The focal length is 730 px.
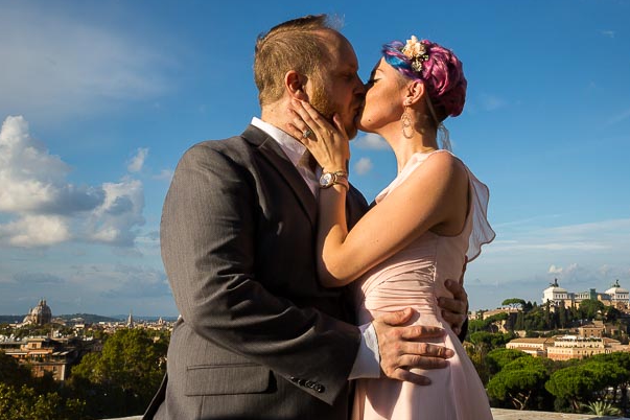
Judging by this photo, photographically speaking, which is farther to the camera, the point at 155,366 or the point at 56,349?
the point at 56,349

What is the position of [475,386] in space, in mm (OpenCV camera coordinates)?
(390, 426, 1761)

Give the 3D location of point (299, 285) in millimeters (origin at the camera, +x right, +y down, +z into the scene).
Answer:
(-33, 169, 1661)

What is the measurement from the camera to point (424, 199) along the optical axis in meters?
1.71

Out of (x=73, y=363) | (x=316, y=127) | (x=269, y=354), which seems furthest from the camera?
(x=73, y=363)

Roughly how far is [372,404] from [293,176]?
56 centimetres

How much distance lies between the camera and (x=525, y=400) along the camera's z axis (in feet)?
146

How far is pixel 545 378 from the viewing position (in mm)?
47593

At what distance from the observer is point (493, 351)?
69.7 m

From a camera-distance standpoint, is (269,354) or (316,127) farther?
(316,127)

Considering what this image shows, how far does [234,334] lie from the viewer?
150 centimetres

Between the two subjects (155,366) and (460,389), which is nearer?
(460,389)

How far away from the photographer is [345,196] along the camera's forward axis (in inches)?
70.7

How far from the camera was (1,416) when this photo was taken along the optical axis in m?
24.6

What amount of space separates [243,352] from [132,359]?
3805 centimetres

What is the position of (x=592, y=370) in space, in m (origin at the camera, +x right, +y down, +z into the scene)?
(18.05, 10.43, 46.54)

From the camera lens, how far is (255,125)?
1844 mm

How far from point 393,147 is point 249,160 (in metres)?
0.53

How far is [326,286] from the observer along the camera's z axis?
173 centimetres

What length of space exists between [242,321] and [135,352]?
3830 cm

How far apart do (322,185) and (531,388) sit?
46.5 metres

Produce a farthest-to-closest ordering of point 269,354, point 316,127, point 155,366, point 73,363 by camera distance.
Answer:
1. point 73,363
2. point 155,366
3. point 316,127
4. point 269,354

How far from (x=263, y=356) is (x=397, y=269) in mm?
415
